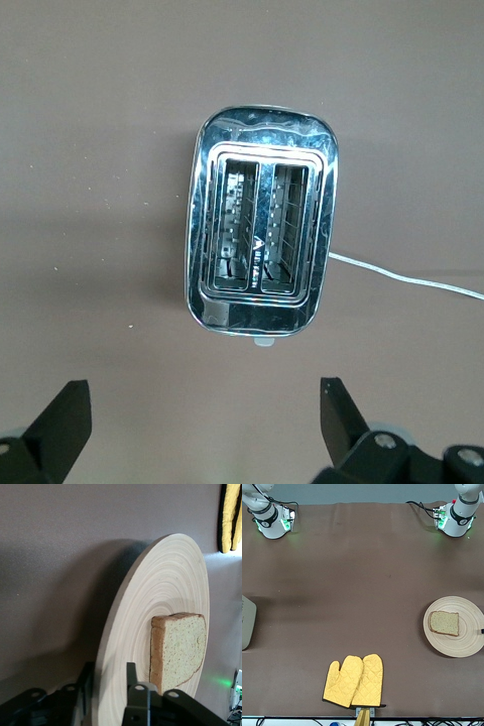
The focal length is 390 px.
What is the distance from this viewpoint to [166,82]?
55.1 cm

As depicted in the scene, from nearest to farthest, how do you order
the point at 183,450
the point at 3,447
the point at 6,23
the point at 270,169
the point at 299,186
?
the point at 3,447
the point at 270,169
the point at 299,186
the point at 6,23
the point at 183,450

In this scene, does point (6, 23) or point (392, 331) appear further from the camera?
point (392, 331)

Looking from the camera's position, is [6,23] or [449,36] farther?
[449,36]

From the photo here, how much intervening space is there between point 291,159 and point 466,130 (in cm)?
34.8

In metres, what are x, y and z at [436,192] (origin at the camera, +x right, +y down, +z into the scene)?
(0.297, -0.075, 0.599)

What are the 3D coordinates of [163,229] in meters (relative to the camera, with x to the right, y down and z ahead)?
(-0.119, -0.019, 0.583)

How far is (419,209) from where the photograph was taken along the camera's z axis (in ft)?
1.97

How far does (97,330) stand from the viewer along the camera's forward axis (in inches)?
23.71

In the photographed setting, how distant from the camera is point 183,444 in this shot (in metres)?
0.64

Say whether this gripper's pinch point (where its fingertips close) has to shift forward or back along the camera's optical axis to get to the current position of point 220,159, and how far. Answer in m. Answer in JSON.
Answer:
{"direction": "forward", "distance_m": 0.237}

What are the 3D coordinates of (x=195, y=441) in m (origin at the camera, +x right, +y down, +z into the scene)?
(-0.077, 0.334, 0.645)

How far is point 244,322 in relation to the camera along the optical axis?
43.2cm

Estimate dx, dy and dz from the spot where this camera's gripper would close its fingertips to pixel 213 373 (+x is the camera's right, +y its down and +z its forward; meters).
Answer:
(-0.031, 0.152, 0.463)

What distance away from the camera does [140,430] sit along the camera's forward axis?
2.084 feet

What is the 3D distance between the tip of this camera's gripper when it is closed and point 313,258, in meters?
0.28

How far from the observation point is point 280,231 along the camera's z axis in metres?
0.51

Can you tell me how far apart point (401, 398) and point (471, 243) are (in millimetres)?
276

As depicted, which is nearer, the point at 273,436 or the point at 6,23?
the point at 6,23

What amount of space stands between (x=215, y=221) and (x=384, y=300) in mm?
348

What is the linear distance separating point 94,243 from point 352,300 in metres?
0.41

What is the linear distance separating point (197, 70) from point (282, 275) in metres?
0.31

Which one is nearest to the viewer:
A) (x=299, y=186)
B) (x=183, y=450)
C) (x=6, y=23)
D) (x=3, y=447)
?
(x=3, y=447)

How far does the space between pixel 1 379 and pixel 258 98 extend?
591mm

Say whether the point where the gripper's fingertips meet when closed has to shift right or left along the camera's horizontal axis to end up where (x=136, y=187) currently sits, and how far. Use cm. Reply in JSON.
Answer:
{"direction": "left", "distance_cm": 14.0}

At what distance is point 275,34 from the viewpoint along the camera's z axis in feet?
1.80

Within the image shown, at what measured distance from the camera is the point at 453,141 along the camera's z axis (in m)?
0.59
